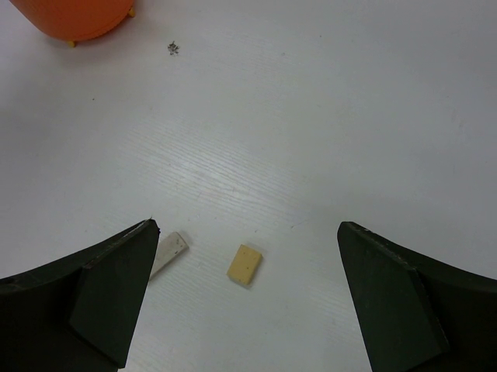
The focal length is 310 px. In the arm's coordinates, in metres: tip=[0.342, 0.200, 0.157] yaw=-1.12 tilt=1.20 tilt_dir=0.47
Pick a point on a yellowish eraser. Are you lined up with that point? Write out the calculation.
Yellowish eraser: at (245, 264)
Going straight down, the gripper lands at: (259, 259)
Error right in the image ≈ -0.012 m
Error up in the image ≈ -0.005 m
Image right, in the arm's axes = (cos(yaw), sin(yaw)) = (cos(-1.12), sin(-1.12)) = (0.436, -0.900)
Image up, in the arm's axes = (-sin(yaw), cos(yaw)) = (0.900, 0.436)
Move = error right * image right + error up * image up = -0.012 * (0.436, -0.900) + (-0.005) * (0.900, 0.436) = (-0.010, 0.009) m
Goal = tip + move = (0.342, 0.200) + (-0.010, 0.009) = (0.332, 0.209) m
Distance to move = sqrt((-0.010)^2 + 0.009^2) = 0.013 m
Lined up (within 0.02 m)? 0.013 < 0.02, so yes
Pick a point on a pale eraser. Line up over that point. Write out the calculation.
Pale eraser: at (167, 251)
Going straight down, the gripper lands at: (259, 259)
Error right in the image ≈ -0.087 m
Error up in the image ≈ 0.008 m
Image right, in the arm's axes = (cos(yaw), sin(yaw)) = (cos(-1.12), sin(-1.12)) = (0.436, -0.900)
Image up, in the arm's axes = (-sin(yaw), cos(yaw)) = (0.900, 0.436)
Move = error right * image right + error up * image up = -0.087 * (0.436, -0.900) + 0.008 * (0.900, 0.436) = (-0.031, 0.082) m
Goal = tip + move = (0.342, 0.200) + (-0.031, 0.082) = (0.311, 0.282) m
Distance to move = sqrt((-0.031)^2 + 0.082^2) = 0.088 m
Lined up before moving (within 0.02 m)? 0.088 >= 0.02, so no
